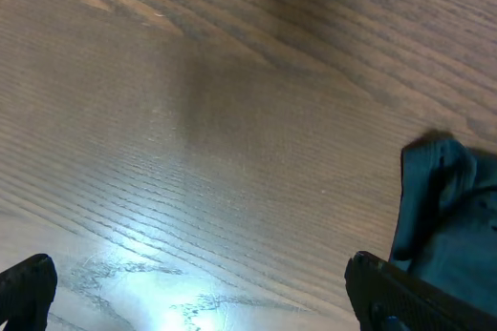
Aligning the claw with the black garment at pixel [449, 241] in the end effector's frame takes 7.9 in right and 3.9 in down.
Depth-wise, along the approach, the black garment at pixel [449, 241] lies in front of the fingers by 4.9 in.
